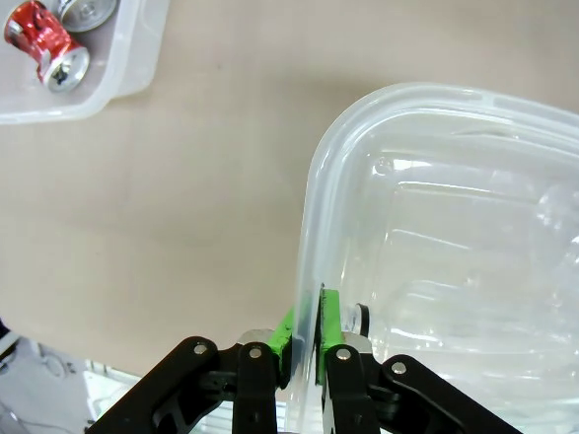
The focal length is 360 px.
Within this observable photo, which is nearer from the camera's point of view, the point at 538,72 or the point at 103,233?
the point at 538,72

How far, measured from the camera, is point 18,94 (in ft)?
0.95

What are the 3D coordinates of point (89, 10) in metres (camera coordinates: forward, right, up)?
(0.237, -0.171, 0.178)

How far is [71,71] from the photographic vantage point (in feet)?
0.85

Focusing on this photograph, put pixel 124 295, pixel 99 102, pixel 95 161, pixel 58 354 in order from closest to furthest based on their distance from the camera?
pixel 99 102 → pixel 95 161 → pixel 124 295 → pixel 58 354

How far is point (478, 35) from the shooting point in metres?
0.25

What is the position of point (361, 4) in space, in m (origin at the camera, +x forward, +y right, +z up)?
(0.251, 0.058, 0.172)

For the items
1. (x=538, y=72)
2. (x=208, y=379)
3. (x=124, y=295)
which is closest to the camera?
(x=208, y=379)

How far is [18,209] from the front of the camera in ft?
1.07

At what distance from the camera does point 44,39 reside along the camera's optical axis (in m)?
0.24

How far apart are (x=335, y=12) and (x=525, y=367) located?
36.1cm

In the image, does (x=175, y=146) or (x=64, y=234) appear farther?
(x=64, y=234)

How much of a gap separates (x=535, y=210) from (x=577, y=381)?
8.08 inches

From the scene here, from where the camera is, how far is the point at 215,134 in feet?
0.95

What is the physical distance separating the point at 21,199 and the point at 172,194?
0.652ft

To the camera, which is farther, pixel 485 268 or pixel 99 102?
pixel 485 268

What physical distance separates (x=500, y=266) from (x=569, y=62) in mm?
211

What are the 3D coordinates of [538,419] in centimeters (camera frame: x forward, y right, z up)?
(26.1, 25.7, -20.7)

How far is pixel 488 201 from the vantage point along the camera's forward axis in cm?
24.5

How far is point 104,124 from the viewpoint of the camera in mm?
294

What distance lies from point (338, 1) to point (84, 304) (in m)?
0.40

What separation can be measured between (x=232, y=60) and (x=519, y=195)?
0.831 feet

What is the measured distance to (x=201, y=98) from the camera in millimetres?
282
